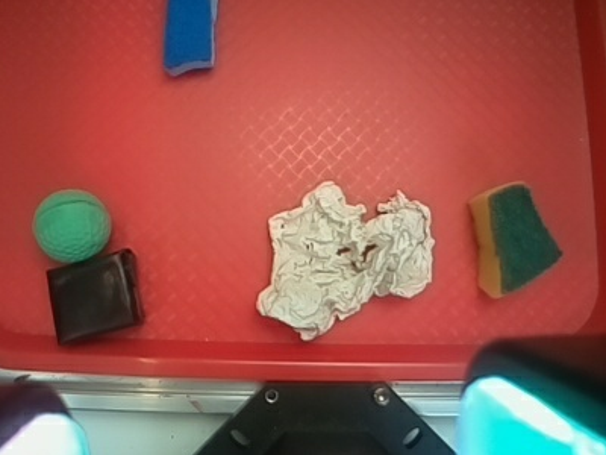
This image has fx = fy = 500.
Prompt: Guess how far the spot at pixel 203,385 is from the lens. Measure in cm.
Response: 30.1 cm

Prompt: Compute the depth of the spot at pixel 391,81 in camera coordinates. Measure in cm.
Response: 33.4 cm

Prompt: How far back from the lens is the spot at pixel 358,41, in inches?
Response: 13.2 in

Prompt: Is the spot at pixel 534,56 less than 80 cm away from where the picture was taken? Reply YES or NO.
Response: YES

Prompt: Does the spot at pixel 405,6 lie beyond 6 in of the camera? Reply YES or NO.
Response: YES

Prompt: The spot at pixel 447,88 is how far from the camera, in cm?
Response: 33.6 cm

